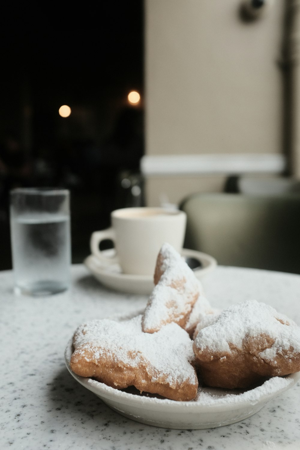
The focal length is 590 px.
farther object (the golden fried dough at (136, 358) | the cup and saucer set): cup and saucer set
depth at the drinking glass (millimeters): 664
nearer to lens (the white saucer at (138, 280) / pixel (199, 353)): pixel (199, 353)
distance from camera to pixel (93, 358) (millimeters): 432
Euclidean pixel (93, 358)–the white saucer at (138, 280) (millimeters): 218
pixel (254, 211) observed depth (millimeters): 996
